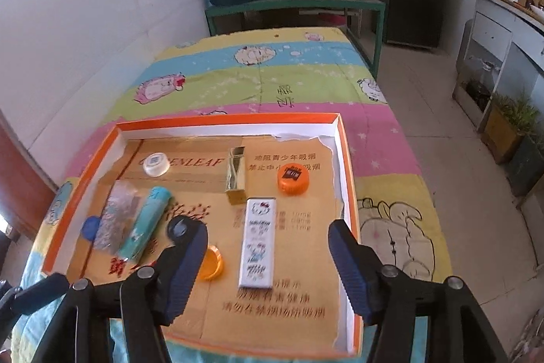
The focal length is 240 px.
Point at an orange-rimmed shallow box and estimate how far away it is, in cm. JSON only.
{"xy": [344, 162], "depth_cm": 21.4}
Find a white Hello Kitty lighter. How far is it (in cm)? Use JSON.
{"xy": [258, 242], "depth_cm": 17.9}
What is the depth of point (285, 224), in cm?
20.0
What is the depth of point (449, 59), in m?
1.56
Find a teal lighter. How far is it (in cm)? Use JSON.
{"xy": [148, 225], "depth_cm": 19.5}
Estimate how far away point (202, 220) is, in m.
0.21
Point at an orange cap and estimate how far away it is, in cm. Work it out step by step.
Position in the image: (292, 178)
Opposite edges: (293, 162), (293, 195)
Size in the image = 195 - 162 = 33 px
True size ≈ 3.1 cm
Distance from the camera = focal length · true size / size in the image = 240 · 3.1 / 33 = 22.5 cm
